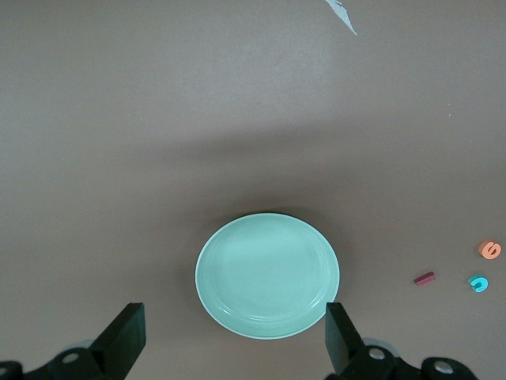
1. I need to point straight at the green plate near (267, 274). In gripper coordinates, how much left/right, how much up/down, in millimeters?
right 27 mm; down 77 mm
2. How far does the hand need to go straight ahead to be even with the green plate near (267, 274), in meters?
0.270 m
